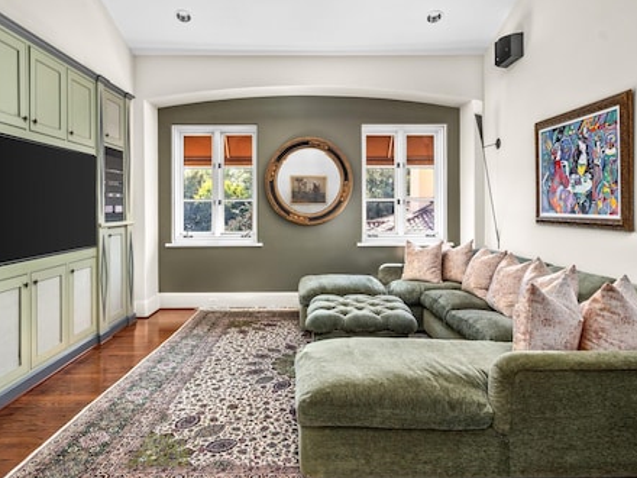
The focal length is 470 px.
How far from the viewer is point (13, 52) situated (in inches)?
114

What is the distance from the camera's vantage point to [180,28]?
14.9 ft

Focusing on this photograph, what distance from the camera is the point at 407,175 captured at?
18.2 ft

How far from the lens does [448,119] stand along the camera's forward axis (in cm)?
544

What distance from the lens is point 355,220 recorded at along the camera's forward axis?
549 cm

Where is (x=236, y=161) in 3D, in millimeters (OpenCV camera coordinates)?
(-970, -929, 5523)

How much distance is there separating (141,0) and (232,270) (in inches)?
116

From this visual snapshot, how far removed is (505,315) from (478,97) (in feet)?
8.84

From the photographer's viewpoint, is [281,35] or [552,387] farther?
[281,35]

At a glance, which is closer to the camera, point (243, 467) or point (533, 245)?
point (243, 467)

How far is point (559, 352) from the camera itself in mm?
2030

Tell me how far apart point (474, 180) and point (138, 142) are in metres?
3.68

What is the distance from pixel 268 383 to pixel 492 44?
399cm

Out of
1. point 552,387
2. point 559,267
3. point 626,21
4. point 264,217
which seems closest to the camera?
point 552,387

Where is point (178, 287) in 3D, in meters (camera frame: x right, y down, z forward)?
(-1.63, 0.56, 5.53)

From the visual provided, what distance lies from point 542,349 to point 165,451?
1.85m

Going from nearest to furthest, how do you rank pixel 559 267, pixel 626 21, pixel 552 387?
pixel 552 387 → pixel 626 21 → pixel 559 267

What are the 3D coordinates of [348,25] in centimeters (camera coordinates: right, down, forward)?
(29, -210, 448)

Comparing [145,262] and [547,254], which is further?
[145,262]

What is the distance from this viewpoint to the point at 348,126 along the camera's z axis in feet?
17.7

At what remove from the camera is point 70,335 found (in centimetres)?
368

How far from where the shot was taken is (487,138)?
4935 millimetres

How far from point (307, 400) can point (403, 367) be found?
47cm
